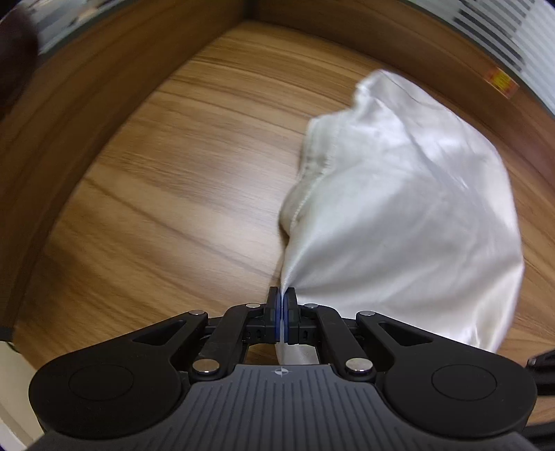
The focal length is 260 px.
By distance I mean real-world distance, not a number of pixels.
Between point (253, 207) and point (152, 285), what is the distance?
0.093 metres

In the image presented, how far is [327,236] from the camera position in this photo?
160 mm

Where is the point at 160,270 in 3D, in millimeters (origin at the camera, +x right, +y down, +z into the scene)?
(-83, 29, 163)

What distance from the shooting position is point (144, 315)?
149mm

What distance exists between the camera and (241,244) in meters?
0.180

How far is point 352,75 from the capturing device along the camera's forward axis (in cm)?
29.9

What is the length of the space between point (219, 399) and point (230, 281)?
0.123 meters

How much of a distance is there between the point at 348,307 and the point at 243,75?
262 mm

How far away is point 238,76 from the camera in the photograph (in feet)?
0.842

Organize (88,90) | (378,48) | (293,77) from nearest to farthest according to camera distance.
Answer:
(88,90) → (293,77) → (378,48)

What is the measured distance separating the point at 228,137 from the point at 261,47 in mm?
188

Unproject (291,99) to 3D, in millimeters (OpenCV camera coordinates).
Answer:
(10, -138, 256)

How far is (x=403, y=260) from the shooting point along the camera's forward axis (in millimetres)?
172

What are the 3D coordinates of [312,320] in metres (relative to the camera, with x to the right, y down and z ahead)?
(0.012, 0.038, 0.101)

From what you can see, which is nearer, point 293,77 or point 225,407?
point 225,407

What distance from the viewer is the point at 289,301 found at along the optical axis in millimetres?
119

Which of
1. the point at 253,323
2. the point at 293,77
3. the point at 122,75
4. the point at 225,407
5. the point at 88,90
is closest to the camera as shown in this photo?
the point at 225,407

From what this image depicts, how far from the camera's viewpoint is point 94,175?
7.09 inches

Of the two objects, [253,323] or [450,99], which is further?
[450,99]

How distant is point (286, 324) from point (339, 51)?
0.396 m

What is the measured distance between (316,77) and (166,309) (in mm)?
297

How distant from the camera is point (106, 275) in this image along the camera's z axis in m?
0.153

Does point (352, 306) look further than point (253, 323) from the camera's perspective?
Yes
